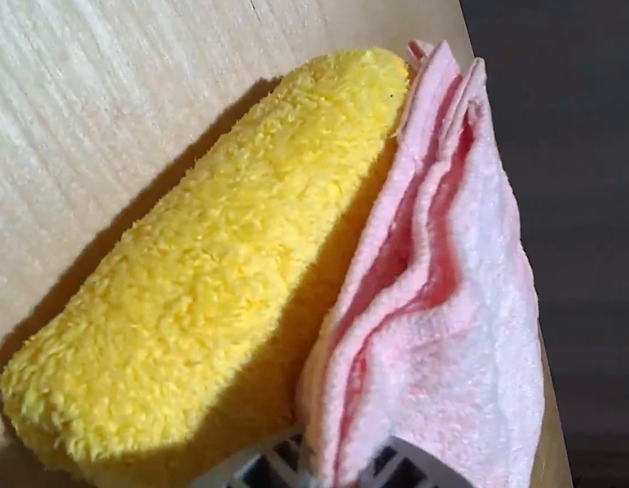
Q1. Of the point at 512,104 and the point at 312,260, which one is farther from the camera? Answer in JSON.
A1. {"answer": "point at 512,104"}

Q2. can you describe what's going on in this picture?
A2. a pink cloth with several folds is at the gripper, right beside a fluffy yellow roll-shaped item. they're on a pale wood-like surface in bright light that casts strong shadows, with a dark area off to the right.

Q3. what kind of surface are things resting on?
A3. a light, wood-like surface

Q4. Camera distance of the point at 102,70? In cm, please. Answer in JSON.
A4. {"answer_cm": 14.8}

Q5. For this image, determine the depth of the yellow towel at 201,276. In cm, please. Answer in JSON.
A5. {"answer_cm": 12.2}

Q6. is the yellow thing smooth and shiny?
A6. no, it's fuzzy

